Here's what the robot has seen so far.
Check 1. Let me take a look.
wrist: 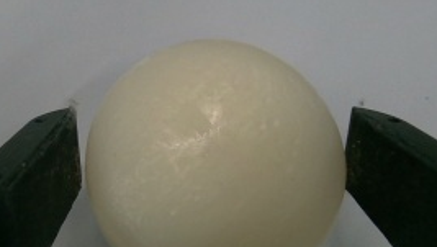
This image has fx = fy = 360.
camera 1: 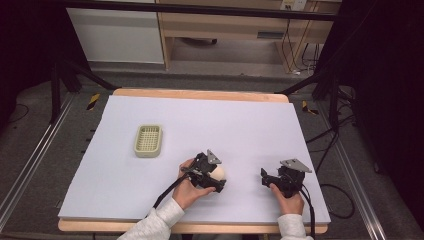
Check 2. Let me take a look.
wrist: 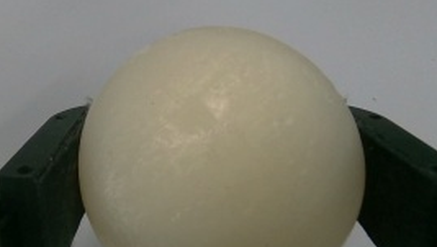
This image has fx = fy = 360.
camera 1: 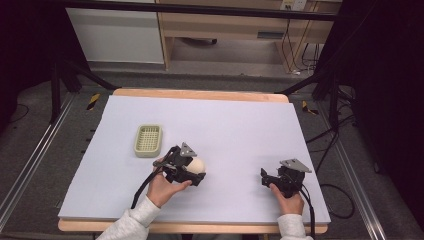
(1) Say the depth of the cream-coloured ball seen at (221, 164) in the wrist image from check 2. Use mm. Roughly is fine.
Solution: I'd estimate 69 mm.
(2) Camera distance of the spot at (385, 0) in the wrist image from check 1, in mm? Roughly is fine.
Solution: 153 mm from the camera.
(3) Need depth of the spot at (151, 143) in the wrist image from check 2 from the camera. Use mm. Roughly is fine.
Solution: 70 mm, roughly.
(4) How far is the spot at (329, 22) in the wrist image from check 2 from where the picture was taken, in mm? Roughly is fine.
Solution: The depth is 198 mm.
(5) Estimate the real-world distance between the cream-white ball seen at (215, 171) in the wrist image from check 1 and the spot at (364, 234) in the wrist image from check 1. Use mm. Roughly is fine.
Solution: It's about 64 mm.
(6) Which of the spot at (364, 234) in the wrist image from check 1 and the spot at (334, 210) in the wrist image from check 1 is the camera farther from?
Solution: The spot at (364, 234) in the wrist image from check 1 is further.
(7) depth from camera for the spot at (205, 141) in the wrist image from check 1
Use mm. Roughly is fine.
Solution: Its depth is about 84 mm.
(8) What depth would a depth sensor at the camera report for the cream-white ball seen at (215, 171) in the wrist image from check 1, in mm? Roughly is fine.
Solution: 82 mm.
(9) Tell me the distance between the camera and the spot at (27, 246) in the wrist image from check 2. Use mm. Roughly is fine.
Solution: 66 mm or so.
